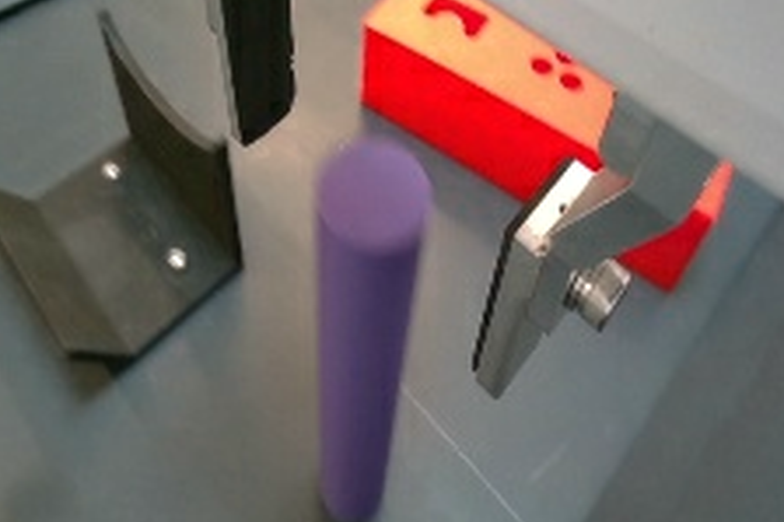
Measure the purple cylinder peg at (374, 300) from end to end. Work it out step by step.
Physical size ≈ 14.1 cm
Edges: (374, 141), (374, 509)
Size in pixels = 509 - 141 = 368 px
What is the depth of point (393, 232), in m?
0.145
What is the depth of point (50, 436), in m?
0.280
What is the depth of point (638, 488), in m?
0.253
